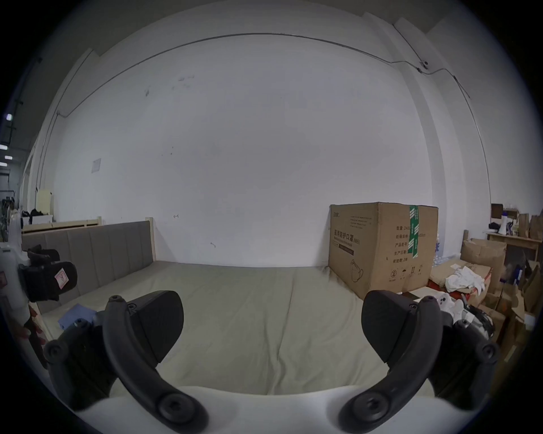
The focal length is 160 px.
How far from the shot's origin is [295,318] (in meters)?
0.57

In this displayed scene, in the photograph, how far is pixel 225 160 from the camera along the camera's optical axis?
1187mm

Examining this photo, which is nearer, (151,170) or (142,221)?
(142,221)

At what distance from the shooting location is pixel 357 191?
4.009 ft

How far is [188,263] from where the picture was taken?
120.6cm

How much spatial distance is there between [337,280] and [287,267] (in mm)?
430

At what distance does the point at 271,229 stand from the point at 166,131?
1333 millimetres

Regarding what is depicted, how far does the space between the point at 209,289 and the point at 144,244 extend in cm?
75.3

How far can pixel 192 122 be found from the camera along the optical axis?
3.812 feet

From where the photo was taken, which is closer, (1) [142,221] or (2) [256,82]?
(1) [142,221]

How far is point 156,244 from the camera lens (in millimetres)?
1192

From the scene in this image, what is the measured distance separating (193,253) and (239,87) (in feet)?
5.09

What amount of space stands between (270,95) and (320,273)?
1.54m

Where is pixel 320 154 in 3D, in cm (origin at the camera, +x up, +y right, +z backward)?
(50.6, 39.3, -120.3)

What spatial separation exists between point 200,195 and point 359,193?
1309 mm

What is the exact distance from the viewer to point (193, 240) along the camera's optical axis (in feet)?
3.95

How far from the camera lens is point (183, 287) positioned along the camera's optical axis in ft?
2.52

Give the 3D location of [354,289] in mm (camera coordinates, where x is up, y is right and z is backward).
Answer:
(-407, 469, -772)

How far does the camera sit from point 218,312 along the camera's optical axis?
58.6 centimetres

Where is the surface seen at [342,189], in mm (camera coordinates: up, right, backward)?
(230, 584, -1220)
